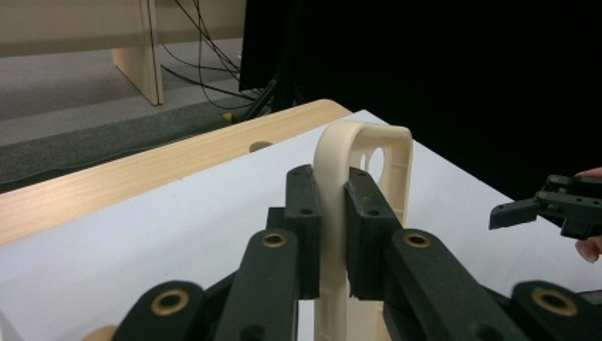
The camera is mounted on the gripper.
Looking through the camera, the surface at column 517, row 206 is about 266 mm away.
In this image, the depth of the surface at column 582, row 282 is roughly 381 mm.
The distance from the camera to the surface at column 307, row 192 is 92 mm.
